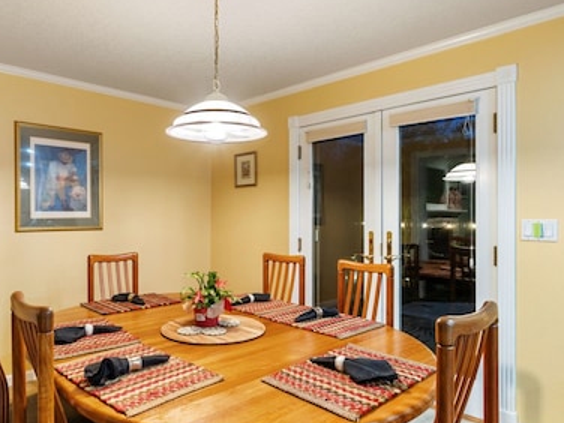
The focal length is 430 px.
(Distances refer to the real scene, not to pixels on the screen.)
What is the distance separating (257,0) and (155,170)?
2138mm

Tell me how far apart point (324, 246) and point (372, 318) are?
4.12ft

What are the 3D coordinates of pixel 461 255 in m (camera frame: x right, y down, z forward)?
(1.15, 0.29, 2.93)

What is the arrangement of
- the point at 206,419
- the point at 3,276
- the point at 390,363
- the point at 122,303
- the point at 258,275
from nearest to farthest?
the point at 206,419
the point at 390,363
the point at 122,303
the point at 3,276
the point at 258,275

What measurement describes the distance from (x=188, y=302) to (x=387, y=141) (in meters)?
1.99

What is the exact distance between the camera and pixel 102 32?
2589mm

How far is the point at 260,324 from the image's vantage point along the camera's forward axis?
2.03 meters

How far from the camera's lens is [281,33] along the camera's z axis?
273cm

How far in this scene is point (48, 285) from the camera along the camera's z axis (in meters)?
3.26

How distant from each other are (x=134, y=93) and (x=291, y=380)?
10.6ft

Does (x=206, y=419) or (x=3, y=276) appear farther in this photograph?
(x=3, y=276)

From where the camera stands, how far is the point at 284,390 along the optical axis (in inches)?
50.5

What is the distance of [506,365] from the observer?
2655 millimetres

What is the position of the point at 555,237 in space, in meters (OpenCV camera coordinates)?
(1.48, 0.15, 2.53)

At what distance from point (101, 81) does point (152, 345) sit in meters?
2.61

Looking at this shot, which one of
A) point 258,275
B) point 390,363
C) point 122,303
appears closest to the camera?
point 390,363

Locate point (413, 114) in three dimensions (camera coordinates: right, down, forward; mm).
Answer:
(885, -660, 3108)

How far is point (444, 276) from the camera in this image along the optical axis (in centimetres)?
303

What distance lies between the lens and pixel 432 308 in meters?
3.12

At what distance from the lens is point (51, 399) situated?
1077mm

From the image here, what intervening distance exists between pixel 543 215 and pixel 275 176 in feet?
6.78

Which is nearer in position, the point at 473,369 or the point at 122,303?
the point at 473,369

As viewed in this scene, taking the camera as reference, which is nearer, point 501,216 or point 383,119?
point 501,216
